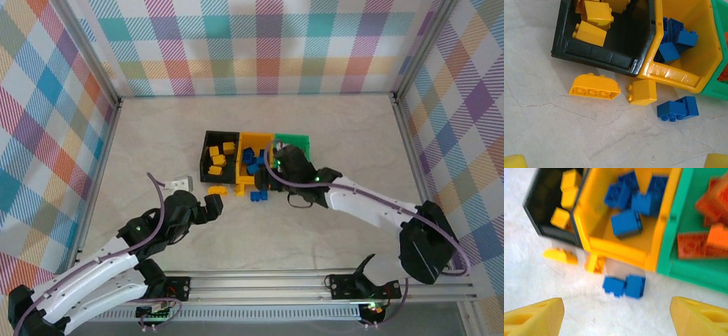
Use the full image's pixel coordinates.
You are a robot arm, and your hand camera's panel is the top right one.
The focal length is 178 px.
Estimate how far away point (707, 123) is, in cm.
32.2
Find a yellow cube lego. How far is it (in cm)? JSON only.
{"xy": [642, 92], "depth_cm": 25.7}
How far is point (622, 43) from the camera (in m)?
0.300
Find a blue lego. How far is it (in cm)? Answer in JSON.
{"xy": [678, 108], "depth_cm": 26.5}
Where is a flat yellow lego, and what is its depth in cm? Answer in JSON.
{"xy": [595, 86], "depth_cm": 22.1}
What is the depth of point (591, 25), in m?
0.247
